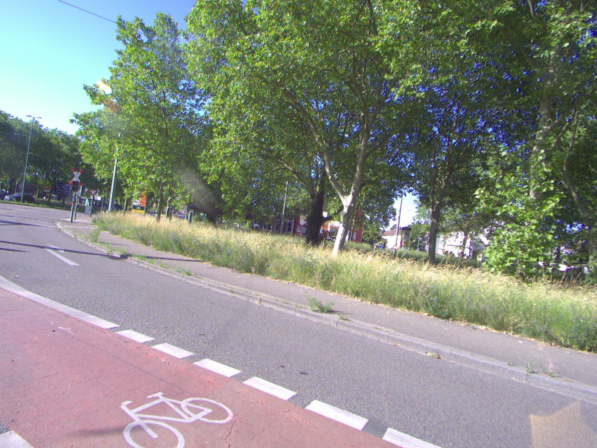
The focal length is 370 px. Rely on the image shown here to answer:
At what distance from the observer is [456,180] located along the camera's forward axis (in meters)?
30.5

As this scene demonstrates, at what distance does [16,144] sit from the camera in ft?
221

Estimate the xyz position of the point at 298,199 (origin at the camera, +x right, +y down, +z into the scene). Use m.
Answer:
(-0.04, -3.70, 58.37)

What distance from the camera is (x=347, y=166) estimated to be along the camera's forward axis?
70.0ft

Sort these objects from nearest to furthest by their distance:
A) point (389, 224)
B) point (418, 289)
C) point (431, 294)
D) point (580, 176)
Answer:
1. point (431, 294)
2. point (418, 289)
3. point (580, 176)
4. point (389, 224)

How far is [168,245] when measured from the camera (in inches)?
591

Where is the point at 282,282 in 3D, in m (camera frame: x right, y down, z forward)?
(-0.46, 1.64, 10.59)

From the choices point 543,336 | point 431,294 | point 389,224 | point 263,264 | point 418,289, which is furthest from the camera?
point 389,224

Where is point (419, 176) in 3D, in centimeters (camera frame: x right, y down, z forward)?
(1150, -438, 3594)

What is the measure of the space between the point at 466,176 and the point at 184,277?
2997cm

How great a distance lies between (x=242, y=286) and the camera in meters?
9.34

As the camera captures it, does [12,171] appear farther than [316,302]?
Yes

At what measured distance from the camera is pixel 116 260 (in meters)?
12.2

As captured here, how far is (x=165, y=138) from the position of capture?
26.7m

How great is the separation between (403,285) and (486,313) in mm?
1963

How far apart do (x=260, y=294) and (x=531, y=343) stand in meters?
5.46

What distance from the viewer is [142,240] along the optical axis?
16.2m

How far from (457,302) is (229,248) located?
6.94m

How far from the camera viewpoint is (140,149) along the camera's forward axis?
25.4m

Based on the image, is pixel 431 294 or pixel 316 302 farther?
pixel 431 294

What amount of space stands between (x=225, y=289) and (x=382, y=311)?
3.71m

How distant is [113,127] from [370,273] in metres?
19.1

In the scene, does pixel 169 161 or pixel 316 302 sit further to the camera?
pixel 169 161
